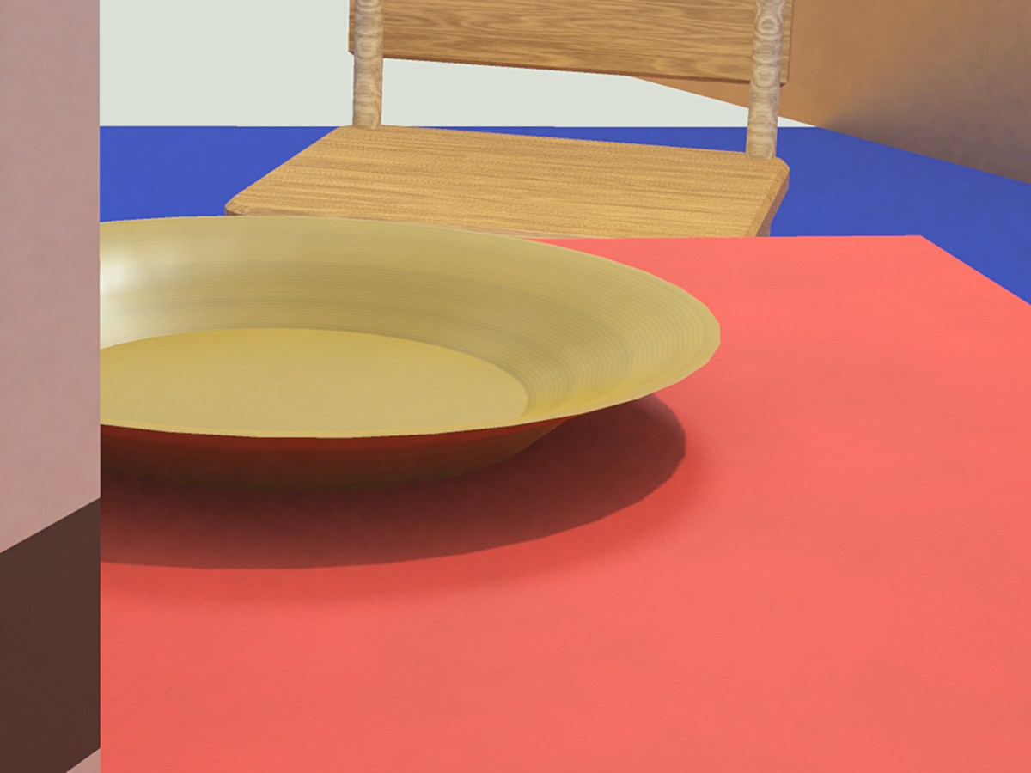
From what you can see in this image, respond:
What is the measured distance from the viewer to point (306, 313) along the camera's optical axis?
54.2 cm

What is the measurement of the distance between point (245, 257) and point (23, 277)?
349 millimetres

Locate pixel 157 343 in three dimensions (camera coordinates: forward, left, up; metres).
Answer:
(0.524, 0.070, 0.009)

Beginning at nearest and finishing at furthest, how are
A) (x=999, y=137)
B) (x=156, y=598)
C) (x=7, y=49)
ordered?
(x=7, y=49) → (x=156, y=598) → (x=999, y=137)

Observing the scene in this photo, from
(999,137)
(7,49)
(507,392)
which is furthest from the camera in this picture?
(999,137)

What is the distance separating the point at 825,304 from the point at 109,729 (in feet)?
0.910

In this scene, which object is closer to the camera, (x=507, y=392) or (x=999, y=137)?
(x=507, y=392)

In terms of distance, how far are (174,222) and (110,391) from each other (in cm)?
7.7

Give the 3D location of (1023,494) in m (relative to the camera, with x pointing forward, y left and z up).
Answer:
(0.467, -0.089, -0.019)

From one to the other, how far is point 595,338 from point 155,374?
0.084 metres

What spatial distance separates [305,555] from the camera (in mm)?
421

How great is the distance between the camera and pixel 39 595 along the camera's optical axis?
0.214 metres

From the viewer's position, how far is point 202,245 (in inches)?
21.83

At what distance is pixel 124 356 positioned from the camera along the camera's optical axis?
0.513 m

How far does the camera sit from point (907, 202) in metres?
4.604

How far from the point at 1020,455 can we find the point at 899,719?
0.132 meters

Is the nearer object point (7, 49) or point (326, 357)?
point (7, 49)

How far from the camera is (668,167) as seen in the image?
243.4 centimetres

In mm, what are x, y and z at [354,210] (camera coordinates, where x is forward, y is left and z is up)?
(2203, 133, 145)

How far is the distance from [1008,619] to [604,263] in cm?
15.5

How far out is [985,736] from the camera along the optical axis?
1.190ft

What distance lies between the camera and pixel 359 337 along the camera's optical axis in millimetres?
534

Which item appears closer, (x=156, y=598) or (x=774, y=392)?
(x=156, y=598)
